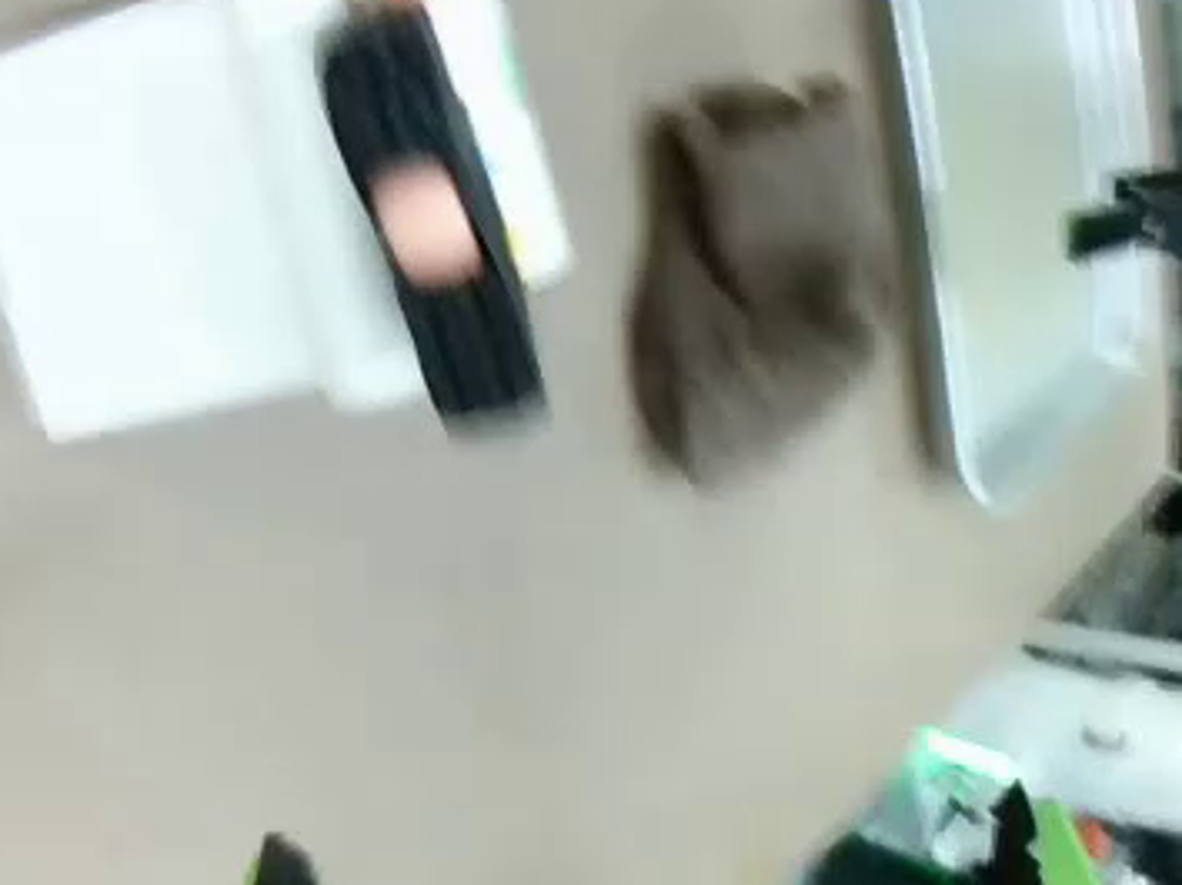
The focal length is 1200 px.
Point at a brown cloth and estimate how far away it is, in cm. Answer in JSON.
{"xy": [762, 298], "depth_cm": 47.6}
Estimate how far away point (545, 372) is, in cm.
43.8
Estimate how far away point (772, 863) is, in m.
0.60
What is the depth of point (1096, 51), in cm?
77.3
